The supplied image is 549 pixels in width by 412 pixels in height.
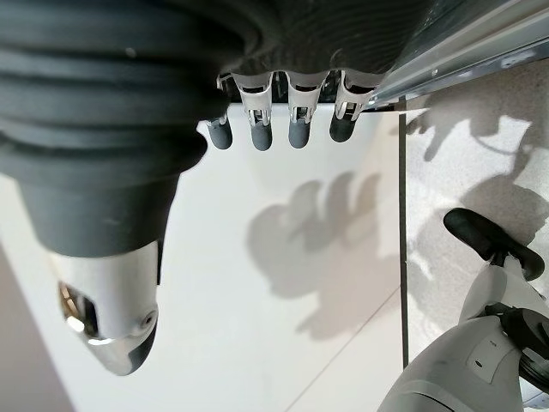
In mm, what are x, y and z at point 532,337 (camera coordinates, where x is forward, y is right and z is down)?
(253, 258, 114)

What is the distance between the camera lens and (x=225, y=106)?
0.067 meters

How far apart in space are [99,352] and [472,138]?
2.325ft

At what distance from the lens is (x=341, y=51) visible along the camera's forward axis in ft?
0.243

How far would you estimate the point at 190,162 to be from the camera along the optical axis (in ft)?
0.199

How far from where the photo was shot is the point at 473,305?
35.4 cm

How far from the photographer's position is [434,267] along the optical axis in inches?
26.20

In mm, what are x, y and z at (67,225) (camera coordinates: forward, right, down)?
(52, -37, 1)

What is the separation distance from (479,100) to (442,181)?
17.0 centimetres

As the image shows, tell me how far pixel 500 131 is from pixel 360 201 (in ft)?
1.018

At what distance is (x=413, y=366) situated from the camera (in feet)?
0.753

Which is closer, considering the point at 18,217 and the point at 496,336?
the point at 18,217

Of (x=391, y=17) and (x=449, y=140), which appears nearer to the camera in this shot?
(x=391, y=17)

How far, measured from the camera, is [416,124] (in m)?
0.631

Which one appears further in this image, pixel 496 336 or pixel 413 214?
pixel 413 214

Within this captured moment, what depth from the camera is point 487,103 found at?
527 mm

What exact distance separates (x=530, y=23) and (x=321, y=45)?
0.173m

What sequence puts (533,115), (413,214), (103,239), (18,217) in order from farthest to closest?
(413,214)
(533,115)
(18,217)
(103,239)

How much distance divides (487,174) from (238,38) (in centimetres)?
68.2

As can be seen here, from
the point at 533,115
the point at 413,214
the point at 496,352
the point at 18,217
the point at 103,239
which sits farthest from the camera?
the point at 413,214

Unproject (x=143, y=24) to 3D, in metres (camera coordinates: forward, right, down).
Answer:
(0.042, -0.018, -0.030)

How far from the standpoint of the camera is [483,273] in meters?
0.439

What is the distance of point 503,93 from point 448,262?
363 millimetres
